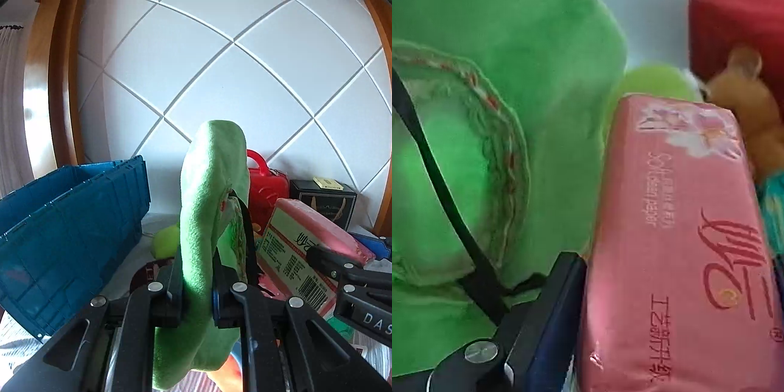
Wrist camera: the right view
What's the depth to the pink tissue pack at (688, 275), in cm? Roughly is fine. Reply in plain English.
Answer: From the lens, the pink tissue pack at (688, 275) is about 10 centimeters away.
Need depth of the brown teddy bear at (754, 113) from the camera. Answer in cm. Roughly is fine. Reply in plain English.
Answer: The range from the camera to the brown teddy bear at (754, 113) is 44 centimeters.
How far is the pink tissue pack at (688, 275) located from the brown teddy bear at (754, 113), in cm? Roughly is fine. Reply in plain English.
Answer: The straight-line distance between the pink tissue pack at (688, 275) and the brown teddy bear at (754, 113) is 39 centimeters.
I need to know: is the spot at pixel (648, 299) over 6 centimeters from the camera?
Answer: yes
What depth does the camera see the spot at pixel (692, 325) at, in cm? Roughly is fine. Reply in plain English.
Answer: The estimated depth of the spot at pixel (692, 325) from the camera is 9 centimeters.
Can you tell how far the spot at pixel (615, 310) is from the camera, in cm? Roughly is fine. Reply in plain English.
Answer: The estimated depth of the spot at pixel (615, 310) from the camera is 9 centimeters.
